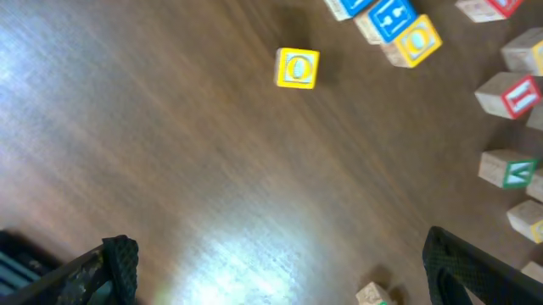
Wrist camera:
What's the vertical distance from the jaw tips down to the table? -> Approximately 7.3 inches
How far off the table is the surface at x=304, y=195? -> Approximately 0.0 inches
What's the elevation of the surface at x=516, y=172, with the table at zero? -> Approximately 1.3 inches
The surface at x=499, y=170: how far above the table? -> Approximately 1.0 inches
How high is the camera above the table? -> Approximately 10.4 inches
